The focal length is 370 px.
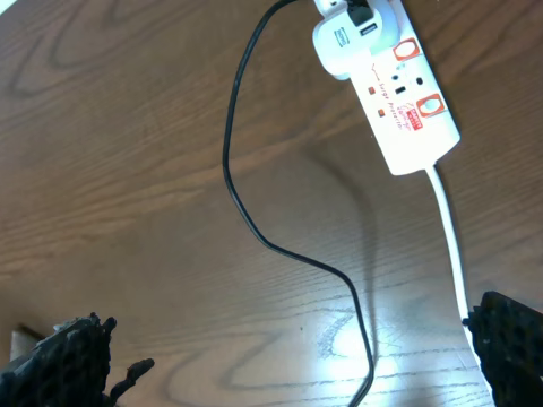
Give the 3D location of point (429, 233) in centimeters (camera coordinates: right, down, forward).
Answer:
(15.1, 2.9, 34.7)

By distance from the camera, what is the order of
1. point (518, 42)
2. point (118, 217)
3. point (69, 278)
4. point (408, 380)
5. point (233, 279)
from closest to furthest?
point (518, 42) → point (408, 380) → point (233, 279) → point (118, 217) → point (69, 278)

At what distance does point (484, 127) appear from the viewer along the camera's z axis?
0.322 meters

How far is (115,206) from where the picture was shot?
0.480m

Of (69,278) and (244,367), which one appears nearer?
(244,367)

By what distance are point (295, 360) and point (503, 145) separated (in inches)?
11.91

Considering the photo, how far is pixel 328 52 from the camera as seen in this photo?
0.311m

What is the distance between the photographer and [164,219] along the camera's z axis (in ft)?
1.489

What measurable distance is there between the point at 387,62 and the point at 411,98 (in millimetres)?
39

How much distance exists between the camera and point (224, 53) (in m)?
0.405

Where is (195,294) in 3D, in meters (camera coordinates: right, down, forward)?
(-0.093, 0.111, 0.449)

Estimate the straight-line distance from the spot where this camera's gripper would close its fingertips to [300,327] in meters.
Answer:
0.327

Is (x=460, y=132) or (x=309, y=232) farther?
(x=309, y=232)

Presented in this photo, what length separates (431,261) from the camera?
349mm

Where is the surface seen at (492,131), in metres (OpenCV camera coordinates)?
(0.197, -0.064, 0.321)

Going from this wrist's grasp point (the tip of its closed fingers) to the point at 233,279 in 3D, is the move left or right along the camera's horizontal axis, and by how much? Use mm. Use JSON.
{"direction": "left", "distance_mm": 45}

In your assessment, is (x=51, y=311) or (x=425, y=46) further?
(x=51, y=311)

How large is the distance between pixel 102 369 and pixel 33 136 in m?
0.537

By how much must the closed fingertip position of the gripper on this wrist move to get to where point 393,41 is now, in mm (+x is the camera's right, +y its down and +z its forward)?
(99, -168, 204)

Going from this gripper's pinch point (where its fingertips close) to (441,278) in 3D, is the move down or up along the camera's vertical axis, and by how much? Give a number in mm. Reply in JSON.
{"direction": "down", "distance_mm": 38}

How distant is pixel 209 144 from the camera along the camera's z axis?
0.422 meters

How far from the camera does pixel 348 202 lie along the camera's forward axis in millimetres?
372

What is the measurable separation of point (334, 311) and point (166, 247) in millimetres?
216

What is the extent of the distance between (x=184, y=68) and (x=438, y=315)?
380 mm

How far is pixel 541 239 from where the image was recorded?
0.315 m

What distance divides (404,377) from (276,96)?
12.52 inches

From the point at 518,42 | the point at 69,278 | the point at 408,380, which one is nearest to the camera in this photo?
the point at 518,42
